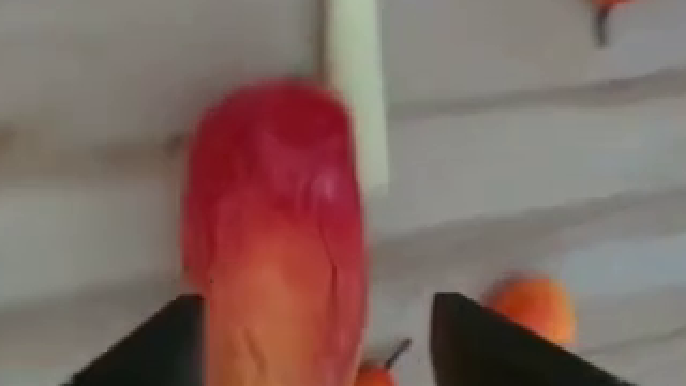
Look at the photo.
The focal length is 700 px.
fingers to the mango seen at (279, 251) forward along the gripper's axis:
7.4 cm.
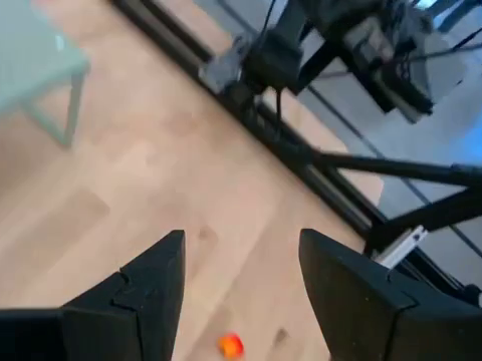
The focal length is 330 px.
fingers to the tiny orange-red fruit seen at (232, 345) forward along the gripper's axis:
20.2 cm.
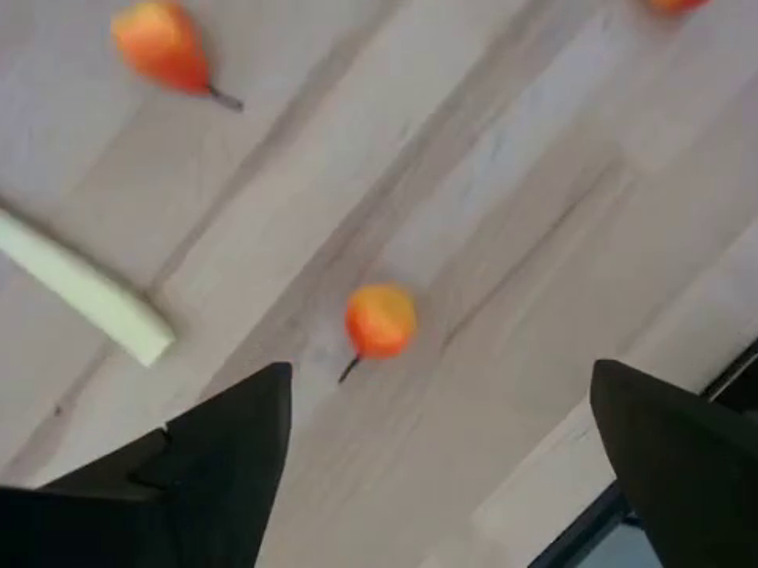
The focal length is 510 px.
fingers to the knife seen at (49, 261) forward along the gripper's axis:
10.5 cm.
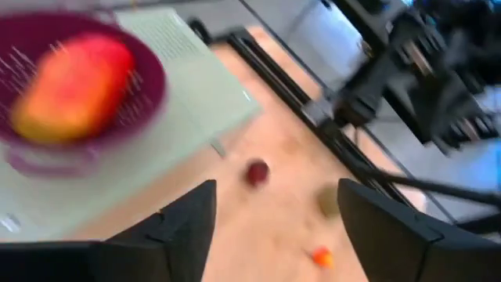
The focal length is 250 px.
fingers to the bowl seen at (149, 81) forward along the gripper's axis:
15.8 cm.
